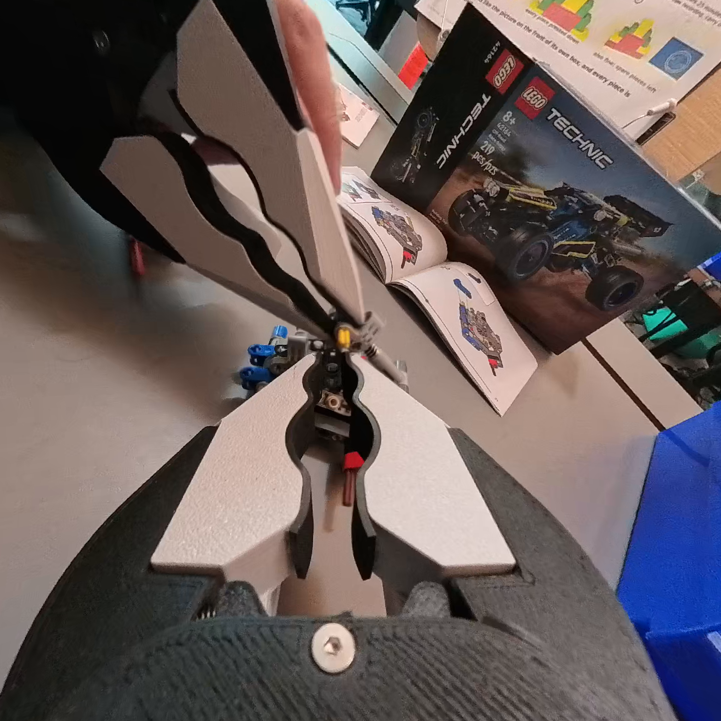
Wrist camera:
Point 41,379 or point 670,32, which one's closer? point 41,379
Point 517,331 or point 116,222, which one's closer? point 116,222
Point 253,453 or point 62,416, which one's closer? point 253,453
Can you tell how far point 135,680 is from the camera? 0.04 m
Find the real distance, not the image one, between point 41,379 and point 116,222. 0.07 m
